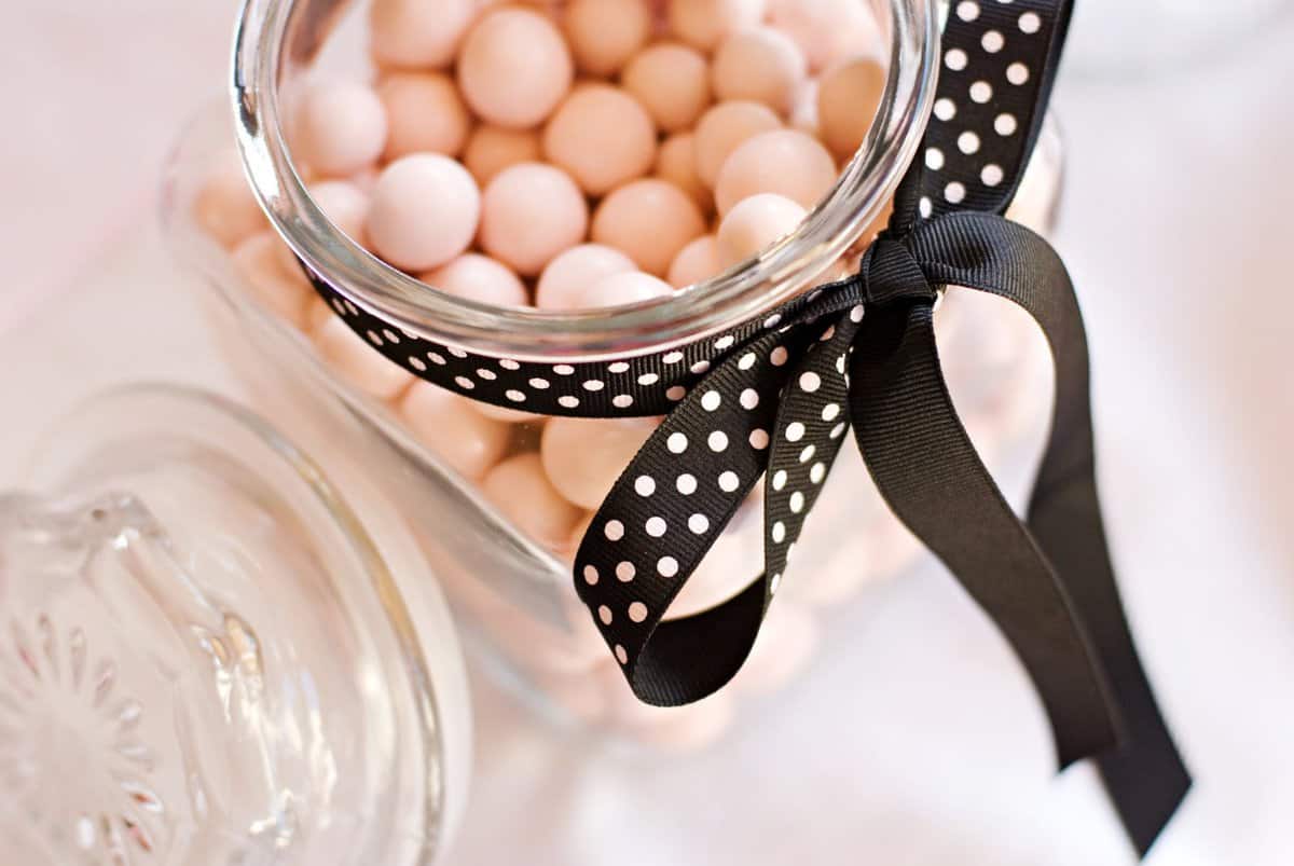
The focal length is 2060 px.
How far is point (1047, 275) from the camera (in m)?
0.296
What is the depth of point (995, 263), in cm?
28.7
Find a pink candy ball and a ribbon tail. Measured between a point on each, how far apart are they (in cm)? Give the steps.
Pink candy ball: pixel (776, 169), depth ≈ 29.9 cm
Ribbon tail: pixel (1073, 498), depth ≈ 35.8 cm
Gap across the image ≈ 7.4 cm
Depth gap = 35.8 − 29.9 = 5.9 cm
Straight-line distance = √(gap across the image² + depth gap²) = √(7.4² + 5.9²) = 9.5 cm
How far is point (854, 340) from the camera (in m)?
0.290
